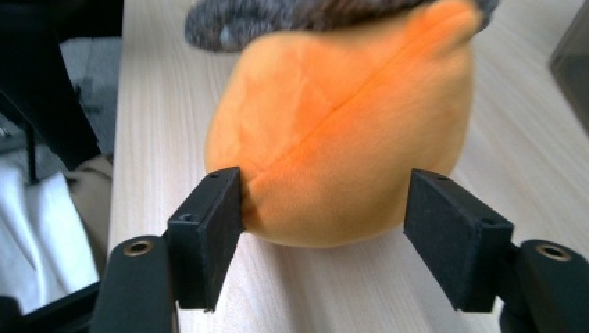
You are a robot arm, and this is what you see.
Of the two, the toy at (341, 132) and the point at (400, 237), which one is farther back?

I think the point at (400, 237).

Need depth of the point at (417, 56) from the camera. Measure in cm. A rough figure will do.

The point at (417, 56) sits about 11 centimetres away.

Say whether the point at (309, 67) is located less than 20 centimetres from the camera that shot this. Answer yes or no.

yes

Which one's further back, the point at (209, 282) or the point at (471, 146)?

The point at (471, 146), it's more distant.

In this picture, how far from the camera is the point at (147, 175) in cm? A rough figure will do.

21 centimetres from the camera.

